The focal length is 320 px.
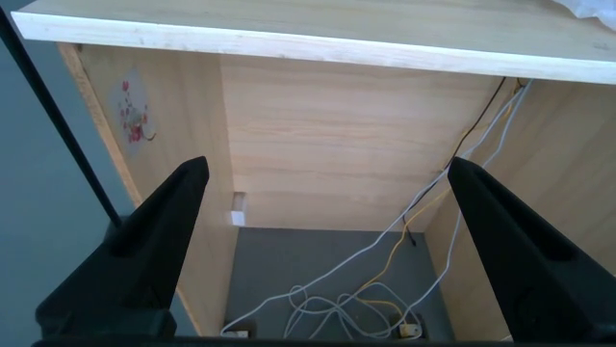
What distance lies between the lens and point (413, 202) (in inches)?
44.63

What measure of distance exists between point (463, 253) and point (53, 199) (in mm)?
1501

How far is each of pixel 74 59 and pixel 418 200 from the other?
105.2cm

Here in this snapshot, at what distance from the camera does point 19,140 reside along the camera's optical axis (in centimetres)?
127.2

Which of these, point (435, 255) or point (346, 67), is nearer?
point (346, 67)

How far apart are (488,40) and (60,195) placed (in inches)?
58.69

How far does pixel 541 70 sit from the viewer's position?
0.835 feet

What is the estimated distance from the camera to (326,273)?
112.7cm

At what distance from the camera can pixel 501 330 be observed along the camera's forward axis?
847 millimetres

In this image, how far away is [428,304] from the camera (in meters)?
1.095

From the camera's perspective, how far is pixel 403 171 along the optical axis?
3.341 feet

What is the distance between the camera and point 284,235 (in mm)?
1202

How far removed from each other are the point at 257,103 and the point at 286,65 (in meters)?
0.127

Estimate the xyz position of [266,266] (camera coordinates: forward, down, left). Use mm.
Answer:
(1124, 288, 148)

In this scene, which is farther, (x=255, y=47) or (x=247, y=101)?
(x=247, y=101)

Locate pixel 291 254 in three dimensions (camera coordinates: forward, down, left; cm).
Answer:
(115.8, 25.5, 6.1)

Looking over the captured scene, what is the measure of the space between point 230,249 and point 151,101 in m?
0.721

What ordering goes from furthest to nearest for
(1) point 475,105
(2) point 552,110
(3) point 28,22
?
(1) point 475,105 > (2) point 552,110 > (3) point 28,22

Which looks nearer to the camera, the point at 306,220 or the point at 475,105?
the point at 475,105

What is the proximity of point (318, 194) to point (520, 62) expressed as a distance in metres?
0.861

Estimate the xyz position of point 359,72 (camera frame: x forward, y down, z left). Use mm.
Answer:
(764, -271, -124)

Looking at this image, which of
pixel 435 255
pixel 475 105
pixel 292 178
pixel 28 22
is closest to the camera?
pixel 28 22

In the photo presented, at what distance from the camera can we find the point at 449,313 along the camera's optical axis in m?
1.079
